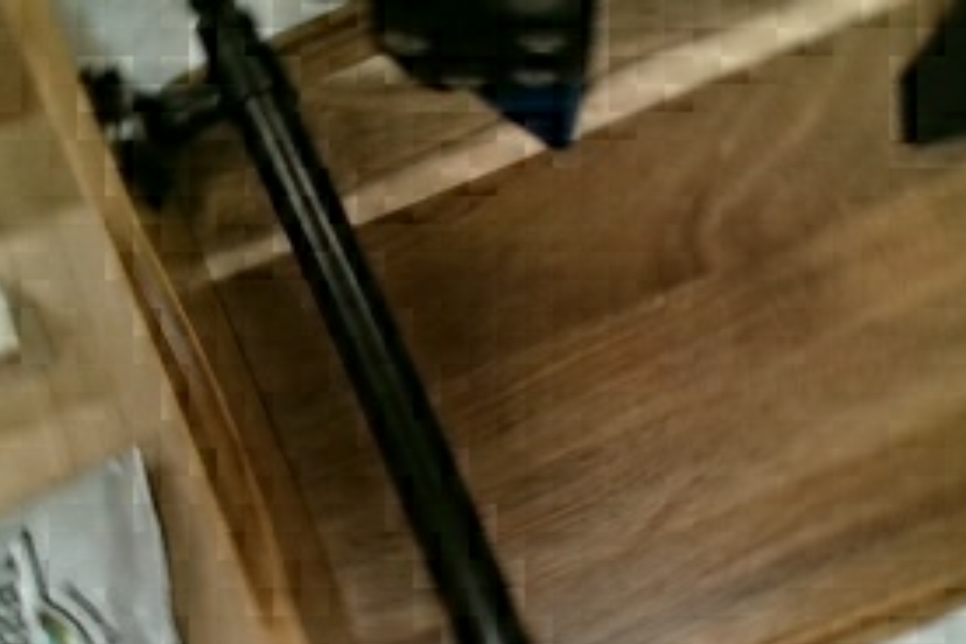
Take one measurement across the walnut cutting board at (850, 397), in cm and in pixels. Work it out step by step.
True span ≈ 22.2 cm
Edges: (718, 84), (941, 610)
Span in the image = √((941 − 718)² + (610 − 84)²) = 571 px
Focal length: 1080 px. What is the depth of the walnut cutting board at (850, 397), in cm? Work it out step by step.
Depth = focal length × true span / span in the image = 1080 × 22.2 / 571 = 42.0 cm
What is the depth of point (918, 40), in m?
0.440
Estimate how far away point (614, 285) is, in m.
0.422
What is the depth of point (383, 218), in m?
0.428
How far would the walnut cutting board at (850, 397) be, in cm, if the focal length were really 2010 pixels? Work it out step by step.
Depth = focal length × true span / span in the image = 2010 × 22.2 / 571 = 78.1 cm
